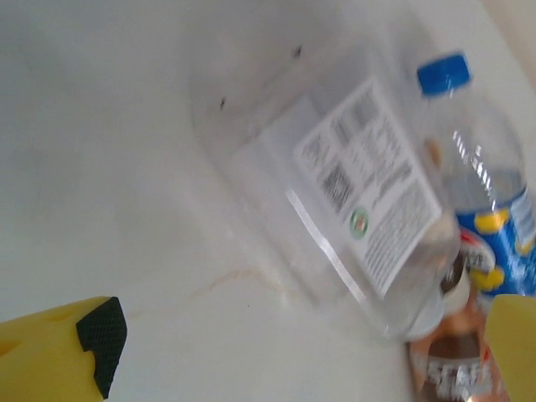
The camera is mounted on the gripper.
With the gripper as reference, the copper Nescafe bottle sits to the right.
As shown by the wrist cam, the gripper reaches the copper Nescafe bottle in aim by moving down.
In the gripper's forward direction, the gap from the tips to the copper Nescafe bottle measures 7.8 centimeters.
